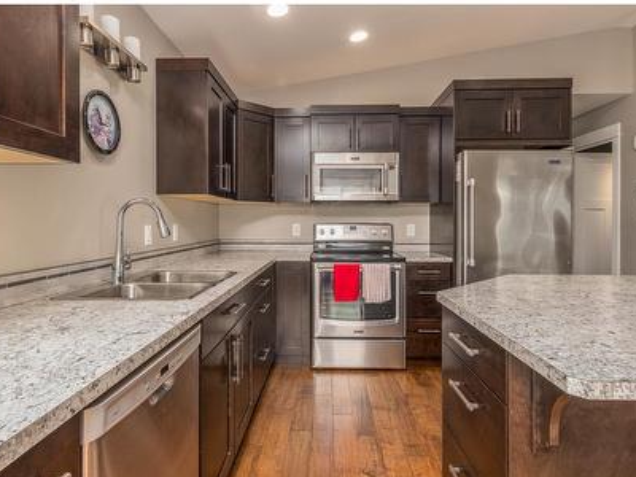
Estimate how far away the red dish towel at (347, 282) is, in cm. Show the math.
Edge pixels: (346, 262), (346, 302)
Actual size ~ 29.8 cm
Size in the image = 302 - 262 = 40 px
Focal length ~ 490 px
Depth = focal length * actual size / size in the image = 490 * 29.8 / 40 = 365.1 cm
